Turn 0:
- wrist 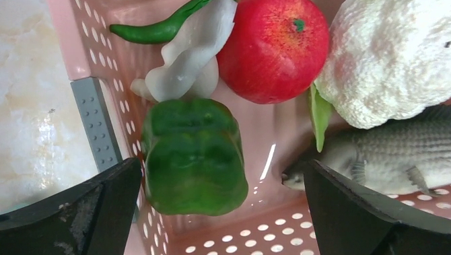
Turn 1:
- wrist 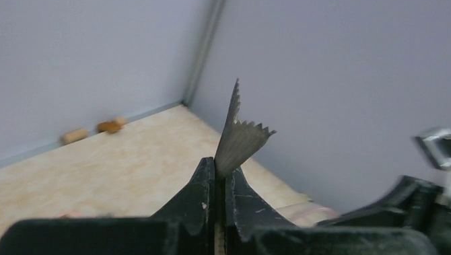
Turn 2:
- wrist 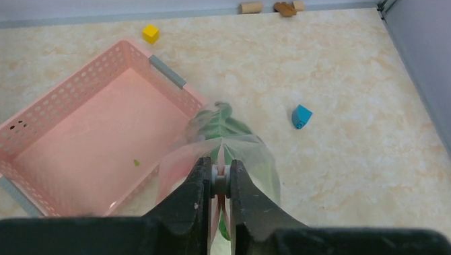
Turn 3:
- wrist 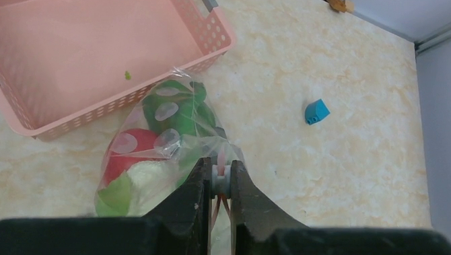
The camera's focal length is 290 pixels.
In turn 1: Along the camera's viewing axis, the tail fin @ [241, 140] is 4.5 inches out.
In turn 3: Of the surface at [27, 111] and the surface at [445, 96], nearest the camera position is the surface at [27, 111].
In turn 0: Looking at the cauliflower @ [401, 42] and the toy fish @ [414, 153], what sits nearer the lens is the cauliflower.
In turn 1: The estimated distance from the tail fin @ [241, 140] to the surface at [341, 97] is 25.0 inches.
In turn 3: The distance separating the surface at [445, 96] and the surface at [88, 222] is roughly 33.8 inches.
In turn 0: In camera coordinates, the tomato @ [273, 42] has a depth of 6.6 inches.
